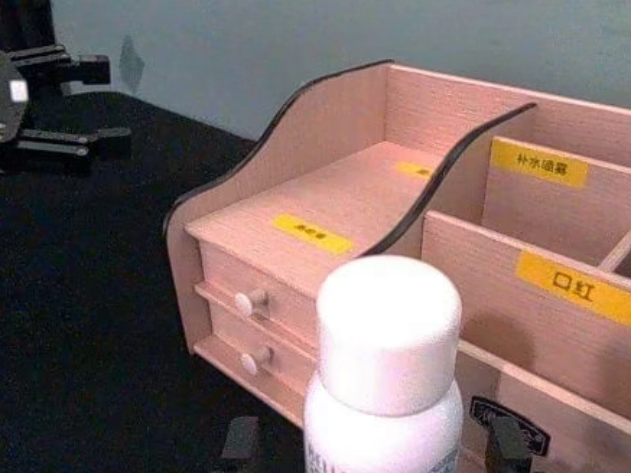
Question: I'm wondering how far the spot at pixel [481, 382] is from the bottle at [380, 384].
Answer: 8.6 cm

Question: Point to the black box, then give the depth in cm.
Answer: No black box in this image

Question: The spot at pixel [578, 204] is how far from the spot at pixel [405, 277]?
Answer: 17.0 cm

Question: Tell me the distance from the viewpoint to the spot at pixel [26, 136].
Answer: 32.4 cm

